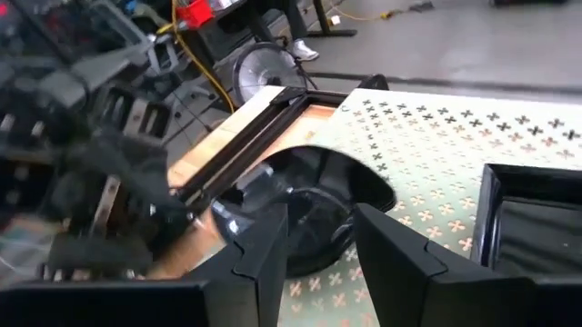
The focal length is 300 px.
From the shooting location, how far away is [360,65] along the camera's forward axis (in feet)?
7.951

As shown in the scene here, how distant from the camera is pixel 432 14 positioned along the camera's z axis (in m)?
2.623

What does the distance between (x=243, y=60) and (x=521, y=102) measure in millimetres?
1894

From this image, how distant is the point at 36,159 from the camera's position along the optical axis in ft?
0.723

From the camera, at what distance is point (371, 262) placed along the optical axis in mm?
86

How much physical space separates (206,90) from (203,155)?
2439 mm

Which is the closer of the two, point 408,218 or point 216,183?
point 408,218

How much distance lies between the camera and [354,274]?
0.501 ft

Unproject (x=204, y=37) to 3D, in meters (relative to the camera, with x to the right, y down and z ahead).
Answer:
(-0.754, -1.030, 2.388)

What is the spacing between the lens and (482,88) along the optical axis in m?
1.705

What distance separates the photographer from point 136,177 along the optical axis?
0.215 meters

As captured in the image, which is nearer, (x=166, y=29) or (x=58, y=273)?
(x=58, y=273)

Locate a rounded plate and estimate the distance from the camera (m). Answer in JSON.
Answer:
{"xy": [305, 213], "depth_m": 0.164}

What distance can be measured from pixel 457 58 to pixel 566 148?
7.204 ft

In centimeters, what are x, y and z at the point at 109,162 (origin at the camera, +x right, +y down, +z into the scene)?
(-14.0, -0.1, 21.9)

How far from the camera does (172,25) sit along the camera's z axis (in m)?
2.285

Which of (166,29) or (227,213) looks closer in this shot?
(227,213)

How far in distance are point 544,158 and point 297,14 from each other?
3.208 meters
